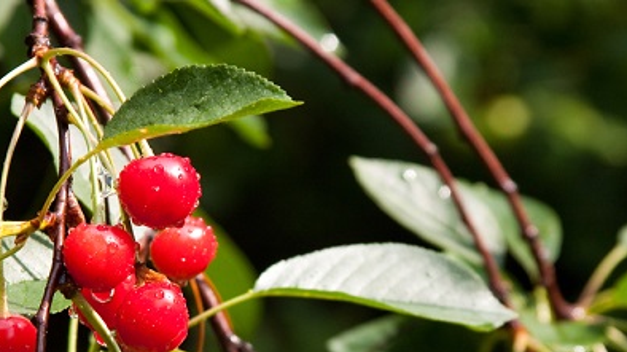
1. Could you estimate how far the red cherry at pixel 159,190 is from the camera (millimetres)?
It's roughly 422 mm from the lens.
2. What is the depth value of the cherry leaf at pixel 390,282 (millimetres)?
It's 497 mm away.
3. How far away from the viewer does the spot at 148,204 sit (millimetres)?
It's about 423 mm away.
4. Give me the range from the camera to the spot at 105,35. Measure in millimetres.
Looks like 676 mm.
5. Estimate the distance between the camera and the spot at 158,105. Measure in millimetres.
The depth is 408 mm.
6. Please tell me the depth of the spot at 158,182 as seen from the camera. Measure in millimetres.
Close to 422 mm.
